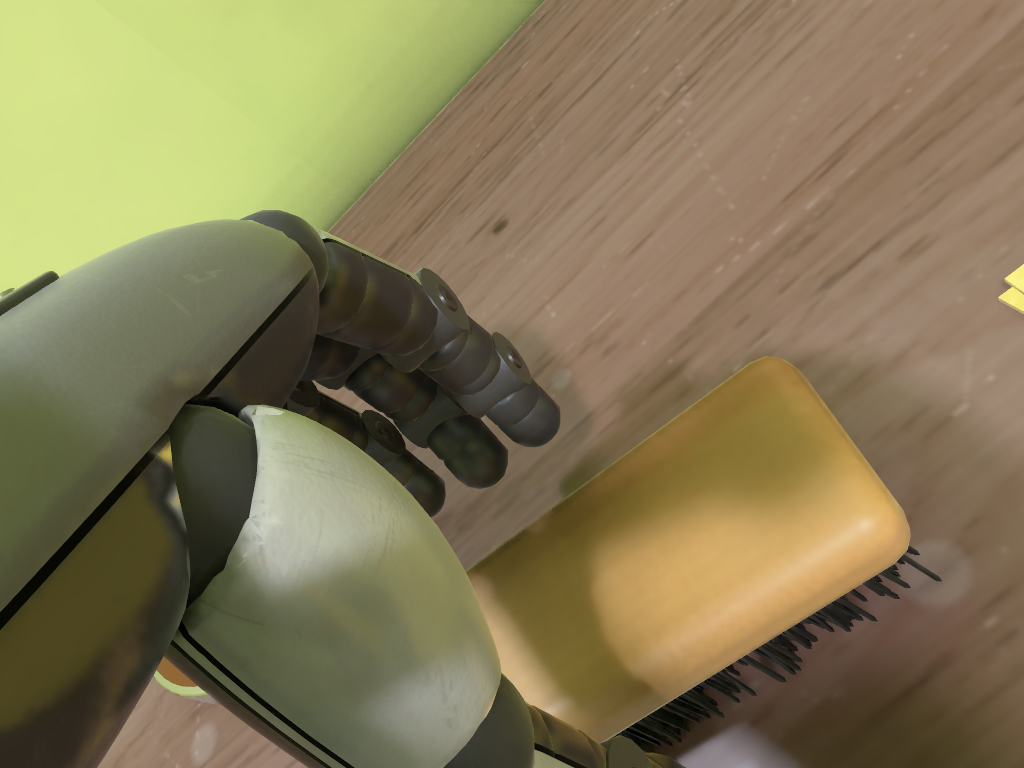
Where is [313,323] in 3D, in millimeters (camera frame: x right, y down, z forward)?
(-23, -7, 104)

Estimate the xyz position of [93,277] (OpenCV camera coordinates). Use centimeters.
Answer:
(-4.0, -1.0, 8.5)

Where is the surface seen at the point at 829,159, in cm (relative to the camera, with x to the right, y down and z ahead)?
(7.4, -5.2, 20.9)

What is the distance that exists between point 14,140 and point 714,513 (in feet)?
0.845

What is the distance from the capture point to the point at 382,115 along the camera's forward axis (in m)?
0.327

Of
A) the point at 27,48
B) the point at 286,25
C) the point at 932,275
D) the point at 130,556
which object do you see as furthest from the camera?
the point at 286,25

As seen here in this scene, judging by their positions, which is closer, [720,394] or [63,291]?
[63,291]

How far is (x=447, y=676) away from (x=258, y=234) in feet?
0.181

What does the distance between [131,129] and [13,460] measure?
0.270 metres

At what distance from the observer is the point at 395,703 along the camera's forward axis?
8.0cm

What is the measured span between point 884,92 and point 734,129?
0.124 ft

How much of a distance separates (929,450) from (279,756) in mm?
178

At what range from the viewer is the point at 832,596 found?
14.0 centimetres

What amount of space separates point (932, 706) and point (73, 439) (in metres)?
0.139

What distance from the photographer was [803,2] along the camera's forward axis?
236 mm

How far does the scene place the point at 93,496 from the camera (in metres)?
0.064

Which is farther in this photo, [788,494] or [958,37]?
[958,37]

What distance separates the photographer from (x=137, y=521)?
0.216ft

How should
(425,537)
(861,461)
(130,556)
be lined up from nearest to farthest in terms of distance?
(130,556) → (425,537) → (861,461)

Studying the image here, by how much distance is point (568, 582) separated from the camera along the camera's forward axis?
0.527ft

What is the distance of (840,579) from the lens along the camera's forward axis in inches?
5.39

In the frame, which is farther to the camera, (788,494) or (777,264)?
(777,264)

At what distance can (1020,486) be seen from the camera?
0.503 ft
